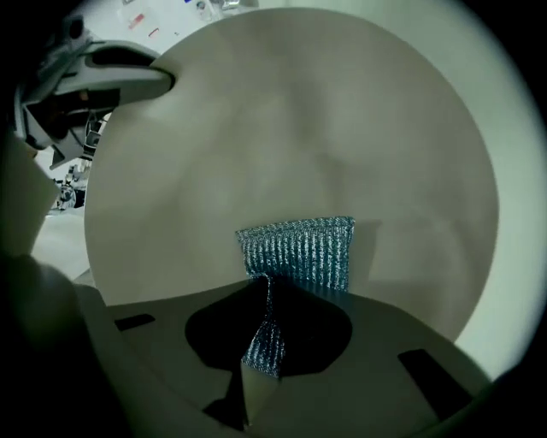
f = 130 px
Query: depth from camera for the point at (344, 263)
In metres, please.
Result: 0.095 m
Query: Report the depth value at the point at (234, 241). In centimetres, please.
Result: 11.3 cm
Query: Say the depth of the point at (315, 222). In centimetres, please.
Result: 10.1 cm
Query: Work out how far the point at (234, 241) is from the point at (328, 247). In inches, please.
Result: 3.2 in
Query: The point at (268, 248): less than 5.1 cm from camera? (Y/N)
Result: N
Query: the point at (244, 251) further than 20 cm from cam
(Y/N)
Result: N
